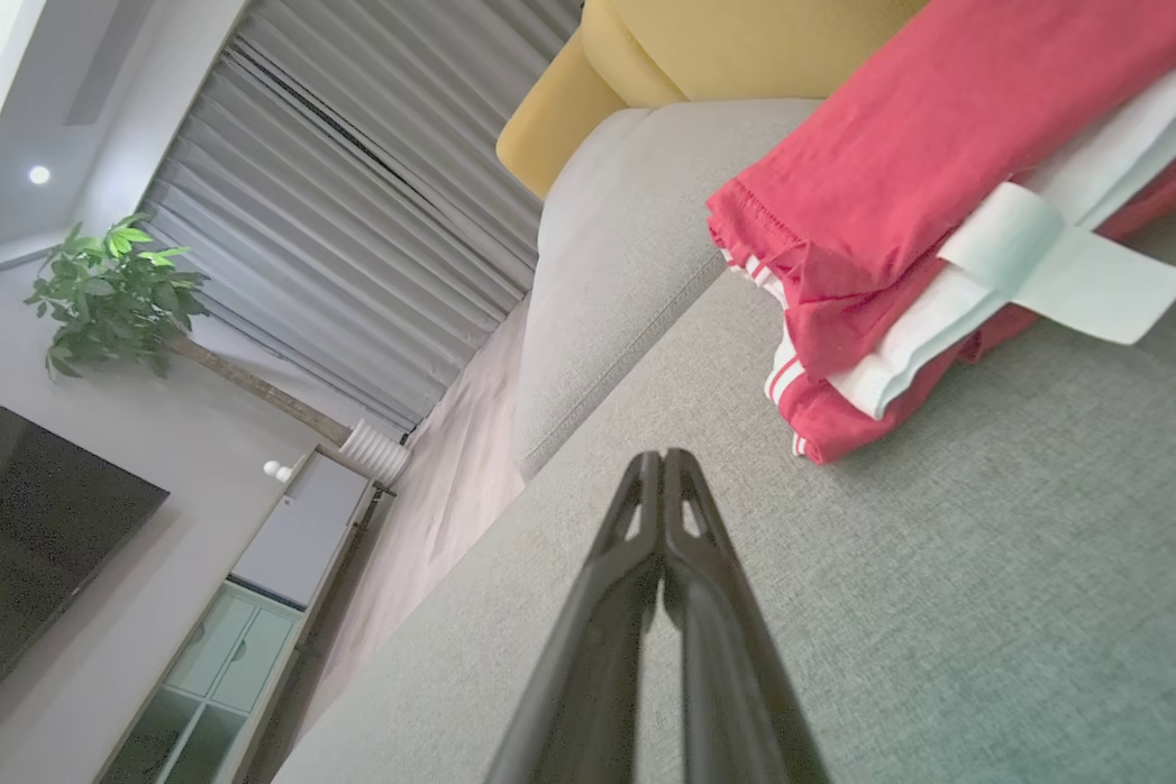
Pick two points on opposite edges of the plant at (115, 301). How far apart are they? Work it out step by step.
True size: about 68.1 cm
Edges: (114, 224), (116, 361)
Size in pixels = sqrt((116 - 114)^2 + (361 - 224)^2) = 137 px
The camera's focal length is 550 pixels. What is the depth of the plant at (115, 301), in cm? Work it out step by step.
Depth = focal length * true size / size in pixels = 550 * 68.1 / 137 = 273.4 cm
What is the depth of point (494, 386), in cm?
270.3
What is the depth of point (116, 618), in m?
2.005
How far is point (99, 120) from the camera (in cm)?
279.9
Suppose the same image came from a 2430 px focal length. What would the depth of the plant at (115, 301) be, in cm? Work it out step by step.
Depth = focal length * true size / size in pixels = 2430 * 68.1 / 137 = 1207.9 cm
